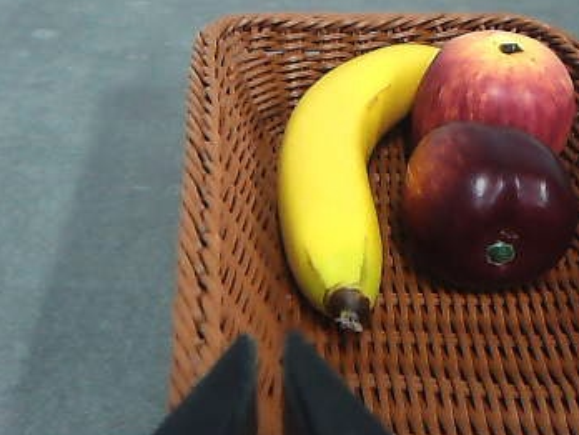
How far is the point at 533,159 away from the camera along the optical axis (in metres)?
0.281

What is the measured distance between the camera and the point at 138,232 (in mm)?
337

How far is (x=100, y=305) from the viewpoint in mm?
298

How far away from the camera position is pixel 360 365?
268mm

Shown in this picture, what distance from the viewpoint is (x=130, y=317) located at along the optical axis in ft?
0.962

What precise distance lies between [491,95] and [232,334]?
0.167 metres

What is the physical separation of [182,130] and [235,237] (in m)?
0.176

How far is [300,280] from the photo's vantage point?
27.1 cm

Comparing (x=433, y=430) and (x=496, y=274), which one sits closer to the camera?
(x=433, y=430)

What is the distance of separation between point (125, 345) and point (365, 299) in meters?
0.093

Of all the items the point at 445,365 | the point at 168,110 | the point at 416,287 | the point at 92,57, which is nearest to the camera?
the point at 445,365

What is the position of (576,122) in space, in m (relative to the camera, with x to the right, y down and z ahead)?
(0.131, -0.044, 0.349)

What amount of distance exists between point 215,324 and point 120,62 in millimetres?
321

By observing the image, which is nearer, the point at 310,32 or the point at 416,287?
the point at 416,287

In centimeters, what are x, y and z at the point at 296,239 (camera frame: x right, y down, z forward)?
(0.3, 0.8, 27.6)

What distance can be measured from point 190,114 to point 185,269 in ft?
0.333

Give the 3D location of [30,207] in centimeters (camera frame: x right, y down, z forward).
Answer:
(-12.0, -0.5, 34.7)

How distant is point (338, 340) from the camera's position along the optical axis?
276mm

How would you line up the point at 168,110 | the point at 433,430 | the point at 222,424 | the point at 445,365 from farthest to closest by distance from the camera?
the point at 168,110
the point at 445,365
the point at 433,430
the point at 222,424

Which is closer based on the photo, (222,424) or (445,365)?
(222,424)

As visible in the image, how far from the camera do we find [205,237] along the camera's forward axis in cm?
23.0

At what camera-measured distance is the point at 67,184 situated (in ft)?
1.196

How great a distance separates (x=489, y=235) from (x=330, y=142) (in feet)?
0.253
